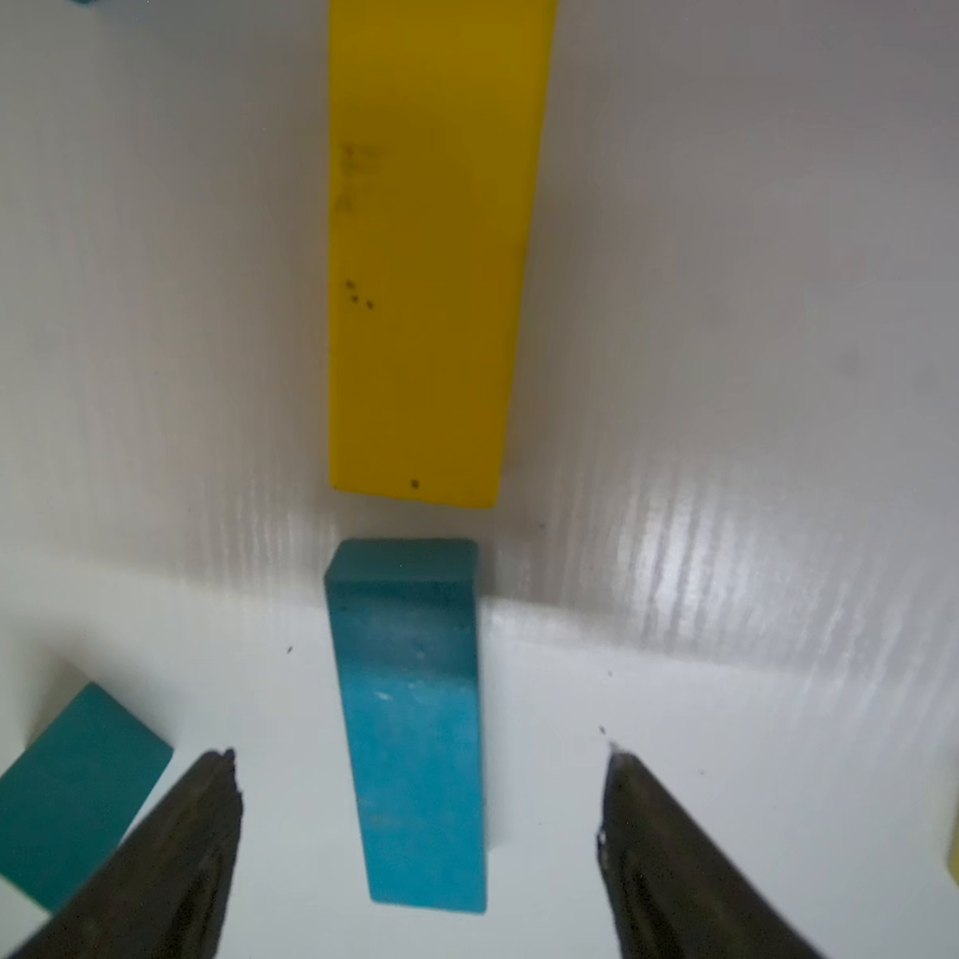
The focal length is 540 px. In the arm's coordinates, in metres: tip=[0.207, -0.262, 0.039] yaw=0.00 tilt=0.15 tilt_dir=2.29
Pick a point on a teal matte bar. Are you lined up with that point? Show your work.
Teal matte bar: pixel (414, 729)
Where the gripper would land: (426, 715)
Offset right in the picture ≈ -0.002 m
Offset up in the picture ≈ -0.004 m
Picture right, in the arm's axes = (cos(yaw), sin(yaw)) = (cos(0.00), sin(0.00)) = (1.000, 0.000)
Picture up, in the arm's axes = (-sin(yaw), cos(yaw)) = (0.000, 1.000)
Move = offset right × picture right + offset up × picture up = -0.002 × (1.000, 0.000) + (-0.004) × (0.000, 1.000) = (-0.002, -0.004) m
Goal = tip + move = (0.207, -0.262) + (-0.002, -0.004) = (0.205, -0.266) m
Distance to move = √((-0.002)² + (-0.004)²) = 0.004 m
Lined up (within 0.02 m)? 0.004 < 0.02, so yes
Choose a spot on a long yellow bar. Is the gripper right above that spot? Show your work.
Long yellow bar: pixel (426, 249)
Where the gripper would land: (426, 715)
Offset right in the picture ≈ 0.001 m
Offset up in the picture ≈ 0.082 m
Picture right, in the arm's axes = (cos(yaw), sin(yaw)) = (cos(0.00), sin(0.00)) = (1.000, 0.000)
Picture up, in the arm's axes = (-sin(yaw), cos(yaw)) = (0.000, 1.000)
Move = offset right × picture right + offset up × picture up = 0.001 × (1.000, 0.000) + 0.082 × (0.000, 1.000) = (0.001, 0.082) m
Goal = tip + move = (0.207, -0.262) + (0.001, 0.082) = (0.208, -0.180) m
Distance to move = √(0.001² + 0.082²) = 0.082 m
Lined up (within 0.02 m)? 0.082 ≥ 0.02, so no
